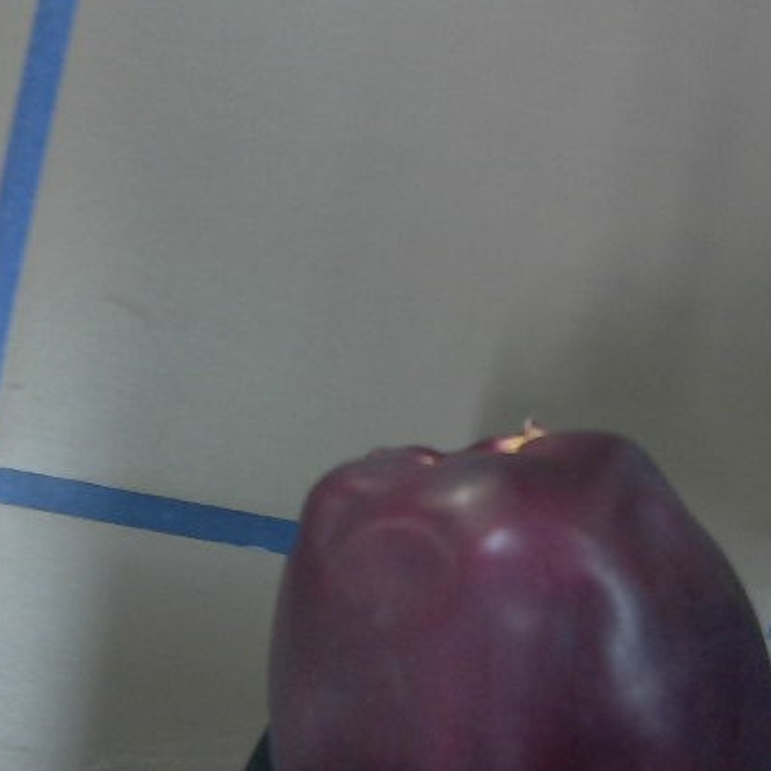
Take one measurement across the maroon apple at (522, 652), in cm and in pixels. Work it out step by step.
Real span ≈ 8.1 cm
Edges: (272, 652), (766, 652)
Apparent span = 766 − 272 = 494 px
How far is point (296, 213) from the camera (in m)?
0.24
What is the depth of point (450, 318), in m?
0.24
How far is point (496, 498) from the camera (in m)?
0.13
